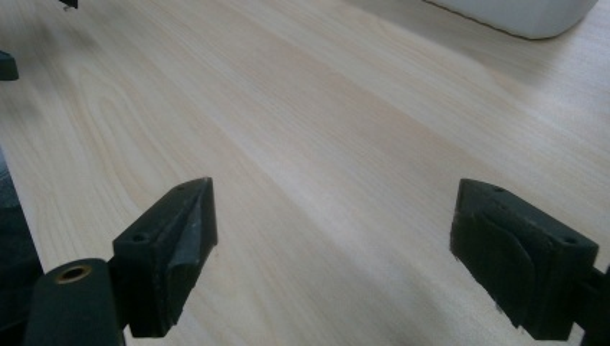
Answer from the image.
- How far is point (603, 218) from where the picture was taken in centimeters? A rough figure will do.
- 13 cm.
- How much distance separates the camera from point (528, 315) in centimeters? A rough figure will do.
- 7 cm.
- Which one is closer to the lens, point (181, 261) or point (387, 134), in this image?
- Point (181, 261).
- how far between point (413, 88) and point (387, 134)
(Unit: centimeters) A rough figure will do.
- 4 cm.
- is the camera less than 9 cm away from point (158, 147)
- Nope.
- camera to point (29, 124) distance pls
(Unit: centimeters) A rough figure will do.
- 21 cm.
